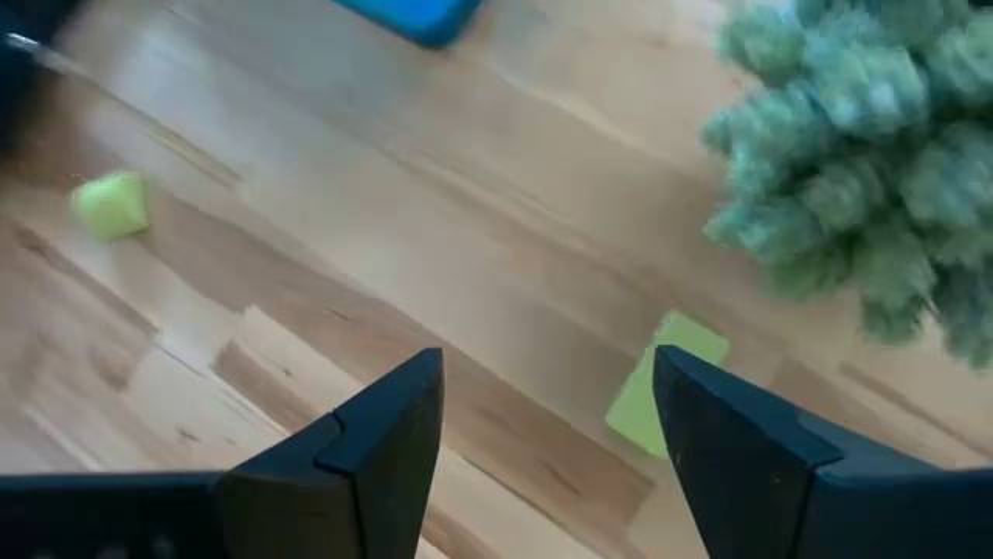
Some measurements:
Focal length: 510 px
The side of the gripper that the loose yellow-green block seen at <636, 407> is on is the right.
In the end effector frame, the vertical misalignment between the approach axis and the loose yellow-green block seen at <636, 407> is 0.078 meters down.
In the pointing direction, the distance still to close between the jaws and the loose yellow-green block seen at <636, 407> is 0.097 meters.
